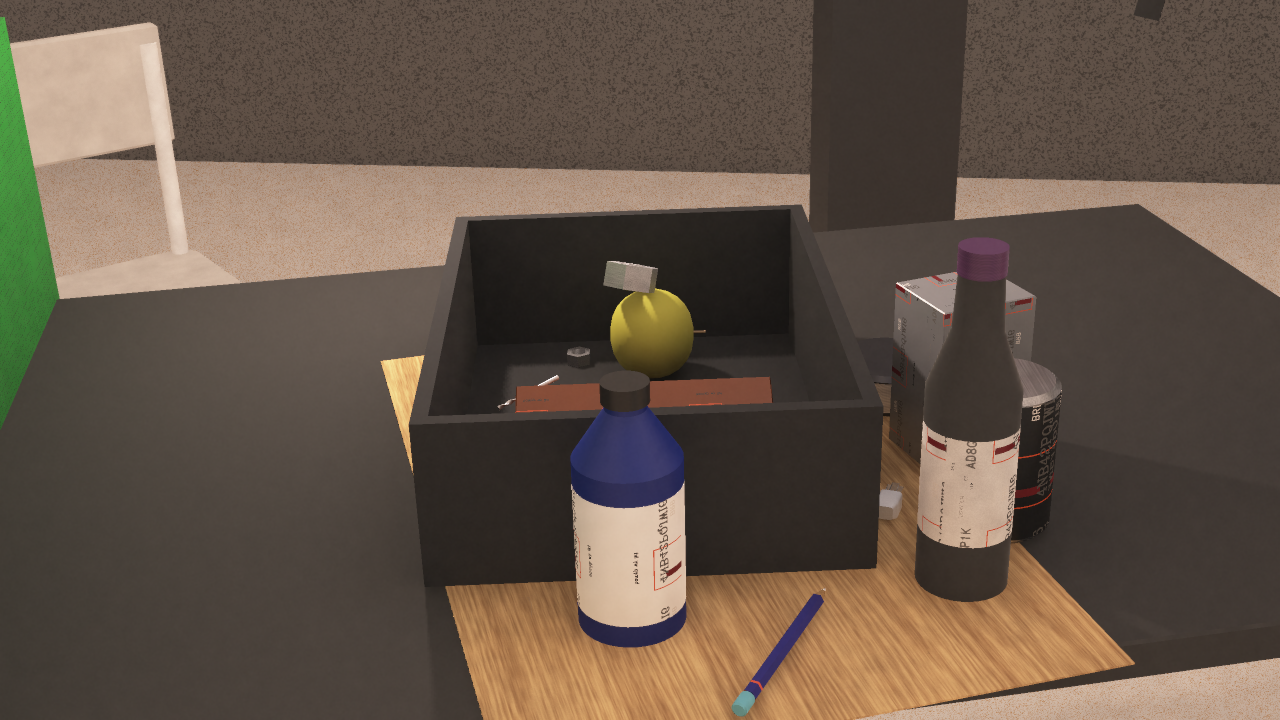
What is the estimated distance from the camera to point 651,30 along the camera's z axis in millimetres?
4362

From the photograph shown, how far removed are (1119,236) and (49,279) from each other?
3.519ft

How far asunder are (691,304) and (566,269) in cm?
11.5

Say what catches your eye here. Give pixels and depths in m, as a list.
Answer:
- bottle [970, 438]: 0.939 m

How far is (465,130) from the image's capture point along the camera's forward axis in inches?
179.96

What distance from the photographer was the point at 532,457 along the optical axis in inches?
38.68

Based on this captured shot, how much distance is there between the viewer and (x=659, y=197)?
430.9 cm

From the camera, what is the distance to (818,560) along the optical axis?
1021 mm

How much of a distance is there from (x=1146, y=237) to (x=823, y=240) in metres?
0.332

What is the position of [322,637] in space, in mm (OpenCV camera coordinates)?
(-200, 175, 972)

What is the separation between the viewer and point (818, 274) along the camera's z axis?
1.187m

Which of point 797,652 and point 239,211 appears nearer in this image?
point 797,652

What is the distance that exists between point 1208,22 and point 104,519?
3.703 meters

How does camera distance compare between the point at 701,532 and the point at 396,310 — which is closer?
the point at 701,532

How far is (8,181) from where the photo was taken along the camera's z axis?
4.473 feet

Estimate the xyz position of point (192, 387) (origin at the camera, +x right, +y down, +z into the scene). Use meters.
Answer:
(-0.382, 0.023, 1.318)

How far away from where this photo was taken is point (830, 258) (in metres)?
1.560

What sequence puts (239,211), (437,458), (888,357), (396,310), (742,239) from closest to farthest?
(437,458) → (888,357) → (742,239) → (396,310) → (239,211)
